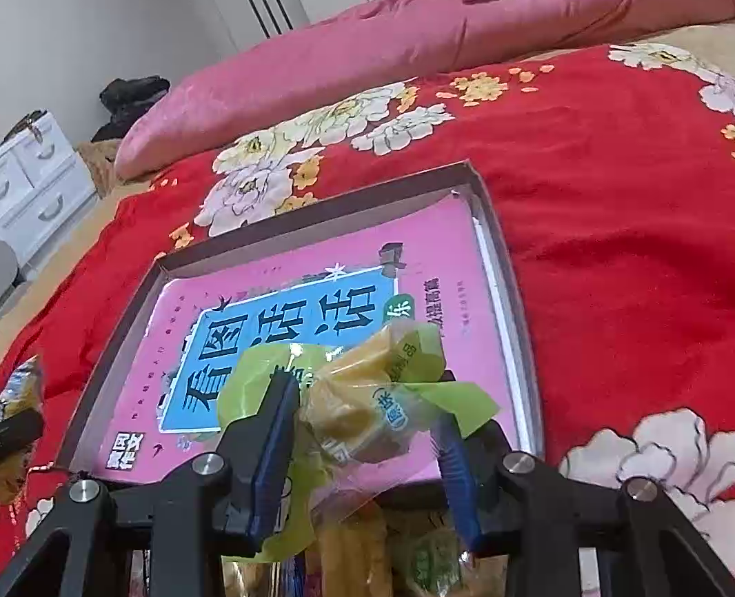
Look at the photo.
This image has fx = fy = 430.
<question>The surface at [161, 453] is how far from the camera? Use m.</question>
<answer>0.239</answer>
<question>The surface at [83, 27] is how far from the camera? Use m.</question>
<answer>1.650</answer>
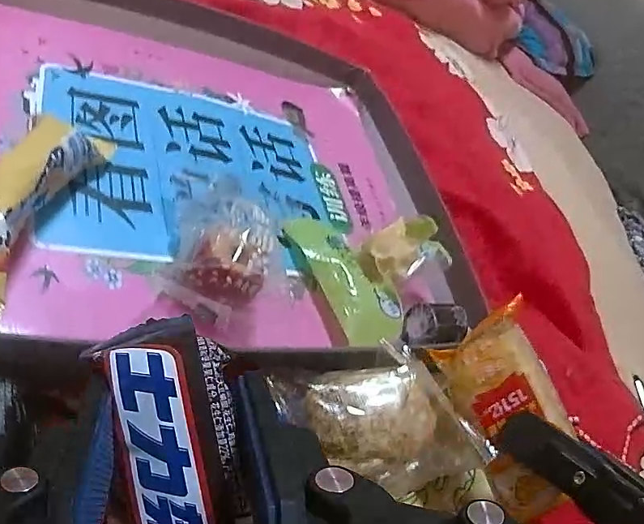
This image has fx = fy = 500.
<question>The surface at [385, 196] is how far from the camera? Use m.</question>
<answer>0.330</answer>
<question>The surface at [37, 192] is how far from the camera? Use m.</question>
<answer>0.144</answer>
